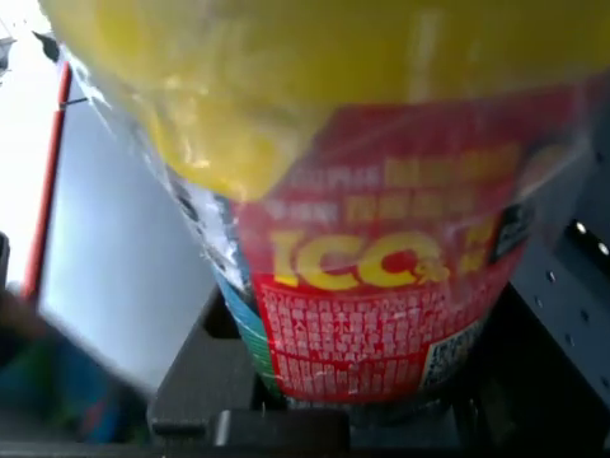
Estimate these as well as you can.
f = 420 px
Of point (144, 195) and point (559, 262), the one nearer the lens is point (559, 262).
Point (564, 279) has a depth from the camera of 21.5 cm.
In camera coordinates, point (149, 195) has a depth of 36.3 cm.
The range from the camera to point (126, 297) is 29.3 cm.
The estimated depth of point (567, 337) from the camera is 22.0 cm.
The camera is separated from point (568, 291) by 21.4 cm.
